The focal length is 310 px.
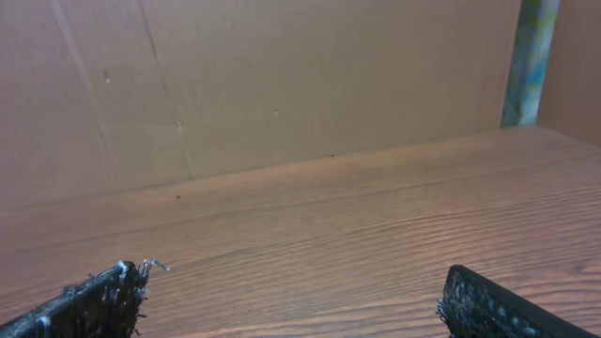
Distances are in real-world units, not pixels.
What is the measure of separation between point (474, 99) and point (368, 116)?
0.222 meters

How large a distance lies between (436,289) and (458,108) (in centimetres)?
44.8

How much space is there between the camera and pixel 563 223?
0.362 meters

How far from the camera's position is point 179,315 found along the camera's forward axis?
32.5 centimetres

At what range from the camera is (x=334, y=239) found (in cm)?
40.0

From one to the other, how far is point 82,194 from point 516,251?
0.768 metres

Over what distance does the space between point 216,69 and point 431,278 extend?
485 millimetres

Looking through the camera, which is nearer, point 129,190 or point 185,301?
point 185,301

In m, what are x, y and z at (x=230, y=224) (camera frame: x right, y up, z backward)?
(-0.104, -0.088, -0.469)

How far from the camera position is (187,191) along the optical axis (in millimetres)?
600

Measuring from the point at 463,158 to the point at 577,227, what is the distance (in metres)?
0.217

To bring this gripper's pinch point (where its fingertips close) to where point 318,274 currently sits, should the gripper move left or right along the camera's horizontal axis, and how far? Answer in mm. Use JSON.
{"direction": "right", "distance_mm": 24}

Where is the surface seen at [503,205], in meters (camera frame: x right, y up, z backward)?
(0.281, -0.051, -0.412)

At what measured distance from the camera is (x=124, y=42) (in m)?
0.536

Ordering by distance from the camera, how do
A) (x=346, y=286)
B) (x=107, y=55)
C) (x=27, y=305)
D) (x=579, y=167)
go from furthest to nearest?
1. (x=107, y=55)
2. (x=579, y=167)
3. (x=27, y=305)
4. (x=346, y=286)

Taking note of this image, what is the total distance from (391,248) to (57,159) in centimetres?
65.6

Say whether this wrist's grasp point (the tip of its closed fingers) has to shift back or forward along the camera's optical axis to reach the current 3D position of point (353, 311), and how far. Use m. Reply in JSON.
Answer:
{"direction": "forward", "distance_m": 0.204}

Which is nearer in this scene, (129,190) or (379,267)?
(379,267)

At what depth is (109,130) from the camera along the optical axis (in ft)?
1.951

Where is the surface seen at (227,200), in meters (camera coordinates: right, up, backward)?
(-0.124, -0.058, -0.539)

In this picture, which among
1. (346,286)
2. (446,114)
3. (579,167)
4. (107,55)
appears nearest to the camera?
(346,286)

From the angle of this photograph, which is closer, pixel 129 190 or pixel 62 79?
pixel 62 79

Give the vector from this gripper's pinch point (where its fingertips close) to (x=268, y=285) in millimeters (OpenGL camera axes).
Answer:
(-34, -100, -251)

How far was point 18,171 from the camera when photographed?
614 millimetres

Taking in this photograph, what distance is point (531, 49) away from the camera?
1.935ft

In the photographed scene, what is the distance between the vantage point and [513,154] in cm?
53.6

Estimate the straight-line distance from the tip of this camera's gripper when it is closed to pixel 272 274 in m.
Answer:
0.282
